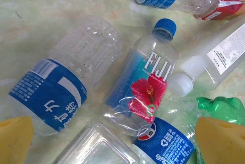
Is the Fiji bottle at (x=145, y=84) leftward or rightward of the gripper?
right
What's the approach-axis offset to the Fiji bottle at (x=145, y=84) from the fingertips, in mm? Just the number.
79
